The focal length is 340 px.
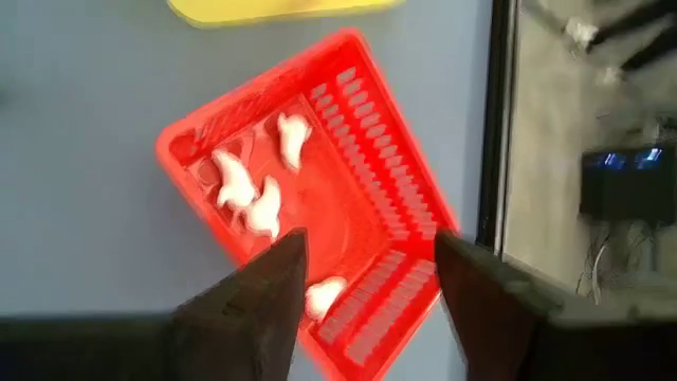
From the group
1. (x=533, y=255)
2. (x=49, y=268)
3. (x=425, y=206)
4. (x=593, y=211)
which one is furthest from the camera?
(x=593, y=211)

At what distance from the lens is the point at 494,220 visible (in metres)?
0.307

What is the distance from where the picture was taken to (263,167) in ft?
0.646

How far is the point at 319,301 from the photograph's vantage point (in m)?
0.204

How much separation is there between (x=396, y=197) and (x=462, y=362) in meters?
0.177

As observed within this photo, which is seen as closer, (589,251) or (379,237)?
(379,237)

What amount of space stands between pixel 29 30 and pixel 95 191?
2.83 inches

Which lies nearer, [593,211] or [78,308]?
[78,308]

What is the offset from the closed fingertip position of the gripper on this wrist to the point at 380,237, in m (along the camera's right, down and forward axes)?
(0.020, 0.014, 0.135)

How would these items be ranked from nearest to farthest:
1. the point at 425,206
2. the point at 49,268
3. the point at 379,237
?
1. the point at 49,268
2. the point at 425,206
3. the point at 379,237

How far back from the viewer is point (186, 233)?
17.7 cm

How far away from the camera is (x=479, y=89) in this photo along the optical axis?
1.052ft

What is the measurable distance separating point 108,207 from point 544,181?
2082 millimetres

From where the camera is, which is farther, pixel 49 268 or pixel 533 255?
pixel 533 255

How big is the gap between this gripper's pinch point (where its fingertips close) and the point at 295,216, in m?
0.105

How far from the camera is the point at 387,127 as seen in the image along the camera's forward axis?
0.637 ft

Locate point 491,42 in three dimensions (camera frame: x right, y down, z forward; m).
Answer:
(0.150, -0.144, 0.333)

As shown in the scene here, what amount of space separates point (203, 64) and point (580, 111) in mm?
2535

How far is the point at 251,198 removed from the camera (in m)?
0.184

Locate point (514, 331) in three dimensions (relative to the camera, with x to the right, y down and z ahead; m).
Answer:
(0.035, 0.027, 0.067)

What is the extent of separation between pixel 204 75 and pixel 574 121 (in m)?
2.443

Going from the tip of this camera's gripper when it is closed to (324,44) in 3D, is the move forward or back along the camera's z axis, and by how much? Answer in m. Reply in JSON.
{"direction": "forward", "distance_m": 0.048}

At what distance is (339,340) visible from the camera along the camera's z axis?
0.652 ft

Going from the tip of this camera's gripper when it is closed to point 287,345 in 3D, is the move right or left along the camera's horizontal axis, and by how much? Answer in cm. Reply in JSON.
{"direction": "left", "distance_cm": 2.2}

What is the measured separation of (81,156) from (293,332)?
5.25 inches

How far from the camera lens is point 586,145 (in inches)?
84.73

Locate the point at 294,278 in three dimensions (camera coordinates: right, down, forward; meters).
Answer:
(-0.010, 0.022, 0.086)
